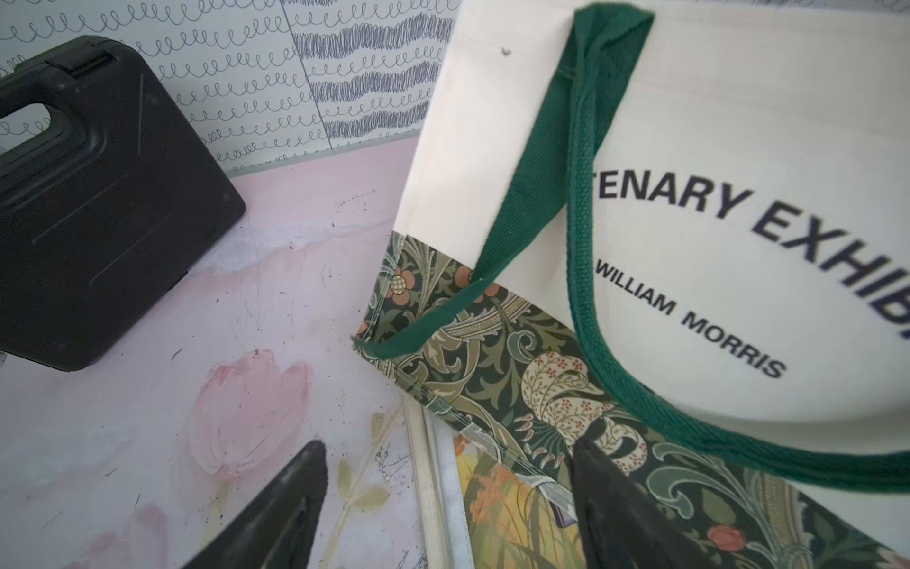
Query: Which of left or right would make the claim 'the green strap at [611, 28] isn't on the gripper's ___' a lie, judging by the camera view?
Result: right
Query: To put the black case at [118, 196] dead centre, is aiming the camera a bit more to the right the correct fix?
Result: no
